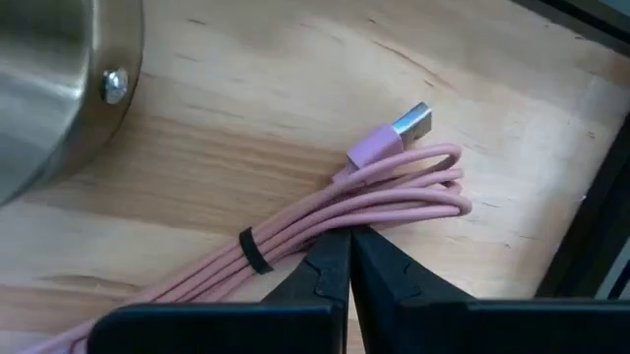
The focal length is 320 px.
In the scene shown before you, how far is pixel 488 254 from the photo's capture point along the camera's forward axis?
12.2 centimetres

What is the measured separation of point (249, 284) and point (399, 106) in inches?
2.79

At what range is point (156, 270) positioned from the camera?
0.297 ft

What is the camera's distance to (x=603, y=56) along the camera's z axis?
10.4 centimetres

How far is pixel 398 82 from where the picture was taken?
92mm

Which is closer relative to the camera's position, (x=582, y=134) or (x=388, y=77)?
(x=388, y=77)

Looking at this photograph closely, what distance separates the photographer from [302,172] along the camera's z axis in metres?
0.09

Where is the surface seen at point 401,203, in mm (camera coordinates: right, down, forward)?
(24, 8, 96)

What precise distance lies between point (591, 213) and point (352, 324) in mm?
102

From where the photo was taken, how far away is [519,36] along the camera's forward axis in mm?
96

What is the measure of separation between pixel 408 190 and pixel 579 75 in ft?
0.24

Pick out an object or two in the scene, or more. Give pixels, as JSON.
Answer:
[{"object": "coiled pink USB cable", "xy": [325, 210]}]

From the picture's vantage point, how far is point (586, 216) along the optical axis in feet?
0.41

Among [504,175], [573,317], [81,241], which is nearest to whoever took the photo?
[573,317]

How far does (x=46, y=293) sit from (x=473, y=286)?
0.464ft

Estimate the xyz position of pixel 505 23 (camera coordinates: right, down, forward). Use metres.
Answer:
(0.055, -0.046, 0.093)

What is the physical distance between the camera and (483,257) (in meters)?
0.12

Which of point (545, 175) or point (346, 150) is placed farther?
point (545, 175)
